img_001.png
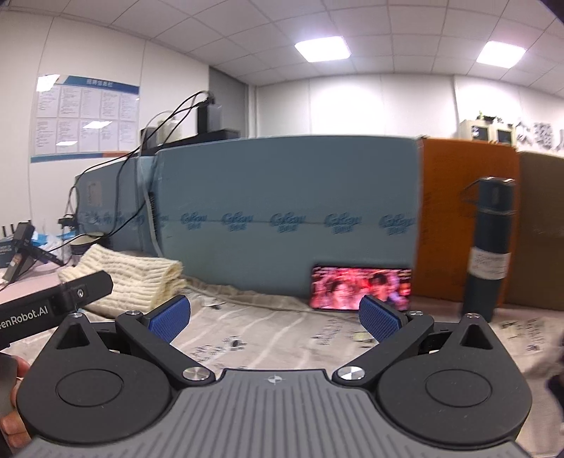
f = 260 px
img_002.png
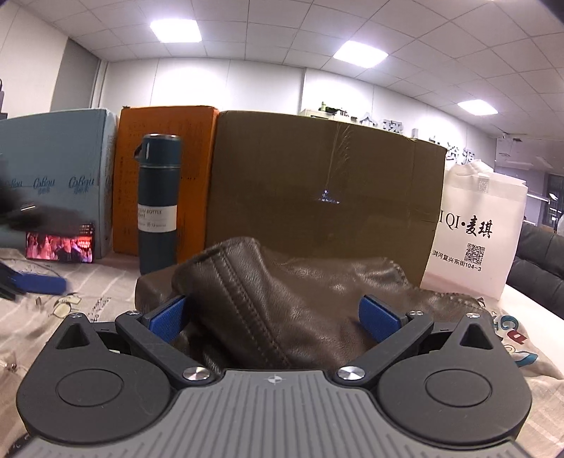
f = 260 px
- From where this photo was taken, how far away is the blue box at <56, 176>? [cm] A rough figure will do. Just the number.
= 35
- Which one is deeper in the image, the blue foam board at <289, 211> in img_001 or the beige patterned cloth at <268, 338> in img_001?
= blue foam board
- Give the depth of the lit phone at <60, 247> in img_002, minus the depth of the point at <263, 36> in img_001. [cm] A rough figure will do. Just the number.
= -202
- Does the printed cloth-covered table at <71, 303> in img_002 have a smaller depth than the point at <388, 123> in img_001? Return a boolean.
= True
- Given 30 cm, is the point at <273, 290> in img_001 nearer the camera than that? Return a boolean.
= False
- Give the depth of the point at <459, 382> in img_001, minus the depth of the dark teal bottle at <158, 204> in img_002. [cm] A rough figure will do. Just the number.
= -33
